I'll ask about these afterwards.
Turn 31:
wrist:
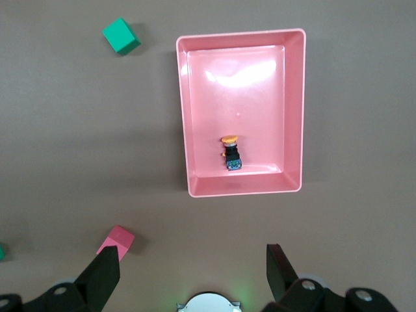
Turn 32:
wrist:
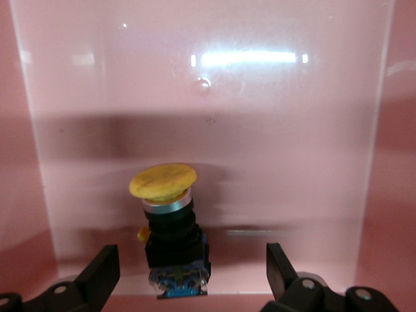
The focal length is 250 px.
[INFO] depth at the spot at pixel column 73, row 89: 153 mm
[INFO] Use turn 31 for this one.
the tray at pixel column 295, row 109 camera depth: 521 mm
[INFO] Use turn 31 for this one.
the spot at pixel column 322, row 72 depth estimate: 567 mm
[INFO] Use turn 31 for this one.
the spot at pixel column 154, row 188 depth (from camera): 643 mm
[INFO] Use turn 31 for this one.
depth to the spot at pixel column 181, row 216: 663 mm
